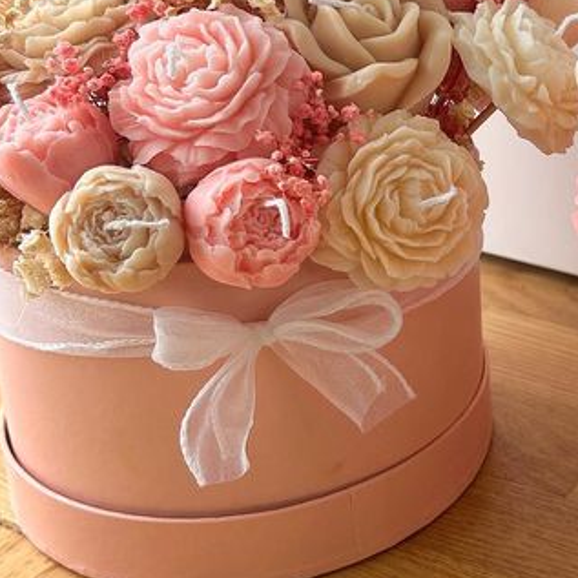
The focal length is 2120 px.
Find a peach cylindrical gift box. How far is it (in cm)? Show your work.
Position in the image: (294, 449)
Edges: (10, 478), (487, 420)
Size in the image = √((487 - 10)² + (478 - 420)²) = 481 px
Real size ≈ 15.2 cm
Distance = focal length × real size / size in the image = 2120 × 15.2 / 481 = 67.0 cm
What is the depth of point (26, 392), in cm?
65.9
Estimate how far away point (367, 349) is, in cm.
63.8
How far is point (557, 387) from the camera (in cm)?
79.2
